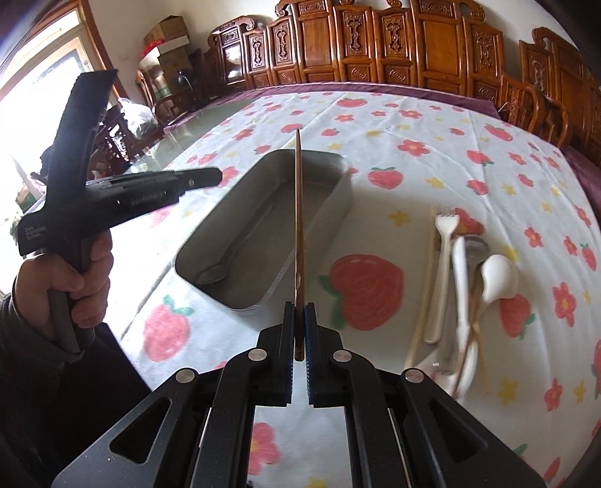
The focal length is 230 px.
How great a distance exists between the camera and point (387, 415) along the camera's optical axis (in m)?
0.05

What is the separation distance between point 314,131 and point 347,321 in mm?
379

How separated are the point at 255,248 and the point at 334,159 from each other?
142 millimetres

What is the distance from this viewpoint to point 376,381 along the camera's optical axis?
64 millimetres

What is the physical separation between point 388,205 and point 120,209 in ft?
0.88

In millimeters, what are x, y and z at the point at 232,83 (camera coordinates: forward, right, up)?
(1388, -515, 1321)

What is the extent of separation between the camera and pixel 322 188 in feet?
0.99

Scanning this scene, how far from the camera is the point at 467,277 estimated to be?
16.6 cm

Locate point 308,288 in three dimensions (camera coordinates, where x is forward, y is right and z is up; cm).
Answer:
(22.2, 1.0, -3.4)

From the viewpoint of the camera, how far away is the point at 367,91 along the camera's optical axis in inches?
33.32

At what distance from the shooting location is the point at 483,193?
0.780 ft

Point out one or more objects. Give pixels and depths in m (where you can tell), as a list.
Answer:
- metal tray [331, 210]: 0.220 m
- chopstick [298, 225]

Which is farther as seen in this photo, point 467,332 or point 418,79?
point 418,79

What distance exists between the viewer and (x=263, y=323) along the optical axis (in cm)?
18.7

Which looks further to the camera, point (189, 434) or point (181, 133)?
point (181, 133)

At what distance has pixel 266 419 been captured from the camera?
0.16 m

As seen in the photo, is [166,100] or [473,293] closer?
[473,293]

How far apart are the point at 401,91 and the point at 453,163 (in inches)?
32.60
